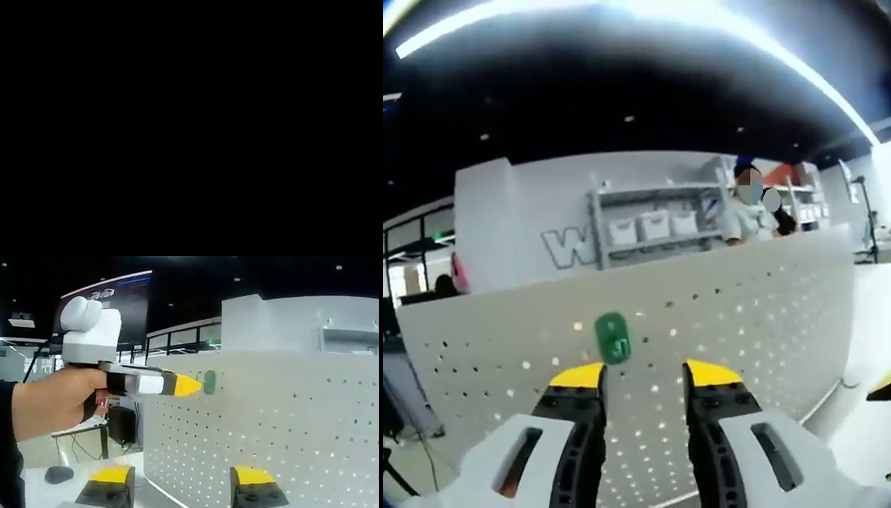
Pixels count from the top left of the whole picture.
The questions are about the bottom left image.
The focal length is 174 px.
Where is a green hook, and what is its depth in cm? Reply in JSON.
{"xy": [210, 381], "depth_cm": 31.8}
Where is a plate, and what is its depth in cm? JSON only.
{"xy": [317, 431], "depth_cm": 17.9}
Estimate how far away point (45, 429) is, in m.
0.14
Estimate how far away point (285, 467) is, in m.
0.21
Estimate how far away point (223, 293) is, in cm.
272.8
